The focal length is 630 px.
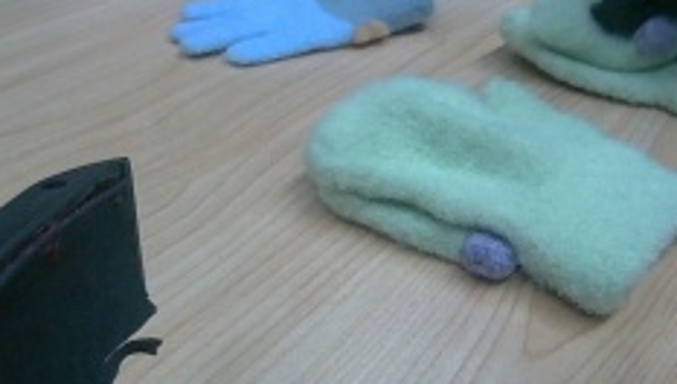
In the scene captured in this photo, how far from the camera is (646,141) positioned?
0.760 ft

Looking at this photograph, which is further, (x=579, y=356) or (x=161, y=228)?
(x=161, y=228)

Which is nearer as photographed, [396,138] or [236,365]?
[236,365]

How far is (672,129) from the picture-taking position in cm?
23.6

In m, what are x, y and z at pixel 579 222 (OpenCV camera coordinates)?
(0.066, 0.008, 0.169)

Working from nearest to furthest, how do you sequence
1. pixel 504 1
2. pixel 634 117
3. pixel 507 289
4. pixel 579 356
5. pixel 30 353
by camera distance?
pixel 30 353
pixel 579 356
pixel 507 289
pixel 634 117
pixel 504 1

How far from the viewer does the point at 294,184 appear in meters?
0.225

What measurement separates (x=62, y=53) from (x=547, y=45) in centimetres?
24.4

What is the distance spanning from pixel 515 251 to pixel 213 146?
0.128 meters

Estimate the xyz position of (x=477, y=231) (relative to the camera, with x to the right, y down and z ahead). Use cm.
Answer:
(4.0, 1.1, 17.8)

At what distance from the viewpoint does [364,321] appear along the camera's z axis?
17.3 cm

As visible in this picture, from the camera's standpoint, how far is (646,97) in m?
0.249

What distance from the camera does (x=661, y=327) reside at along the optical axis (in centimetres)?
16.3

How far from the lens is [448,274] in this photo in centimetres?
18.5

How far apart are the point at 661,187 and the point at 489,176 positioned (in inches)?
2.02

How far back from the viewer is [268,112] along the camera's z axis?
26.8 centimetres

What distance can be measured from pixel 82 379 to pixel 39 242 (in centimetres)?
1.9

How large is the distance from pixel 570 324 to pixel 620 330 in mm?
13

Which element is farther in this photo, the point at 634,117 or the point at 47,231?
the point at 634,117

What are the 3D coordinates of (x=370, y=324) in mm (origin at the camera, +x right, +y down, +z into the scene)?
(9, 36, 172)

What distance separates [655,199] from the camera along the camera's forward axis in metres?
0.178

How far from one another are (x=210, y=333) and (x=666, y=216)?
131 millimetres

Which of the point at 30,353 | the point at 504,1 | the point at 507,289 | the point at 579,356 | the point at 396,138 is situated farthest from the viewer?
the point at 504,1
